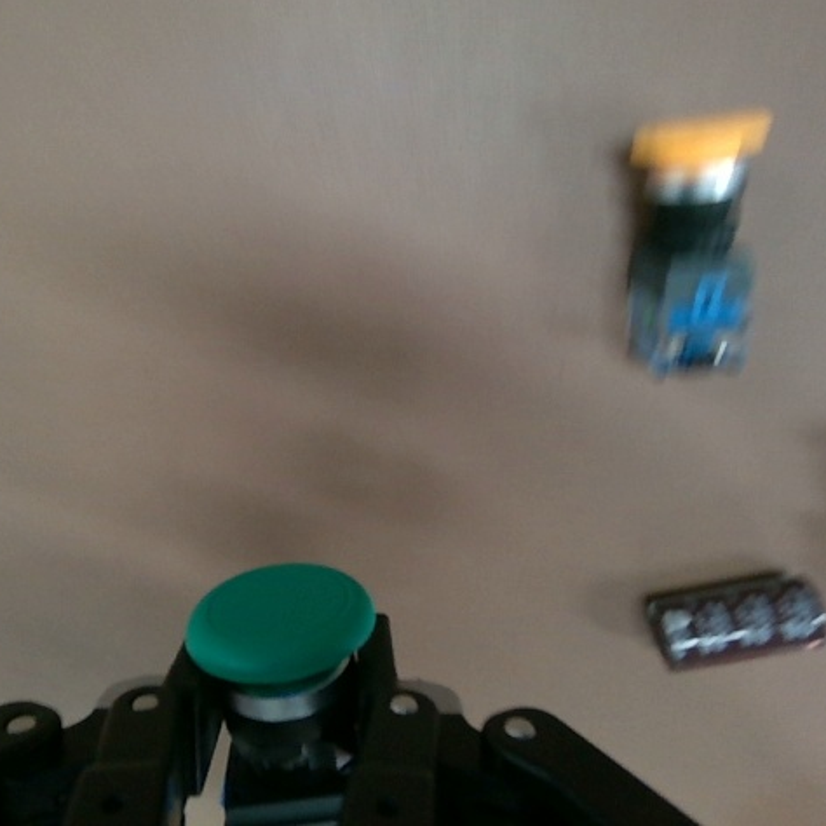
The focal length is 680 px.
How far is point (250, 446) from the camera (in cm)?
28.4
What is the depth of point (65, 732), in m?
0.12
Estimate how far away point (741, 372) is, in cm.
26.2
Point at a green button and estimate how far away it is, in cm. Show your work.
Position in the image: (279, 624)
Edges: (188, 634), (373, 615)
Size in the image = √((373 - 188)² + (634 - 615)²) = 186 px
True size ≈ 3.8 cm
Distance from the camera = focal length × true size / size in the image = 680 × 3.8 / 186 = 13.9 cm
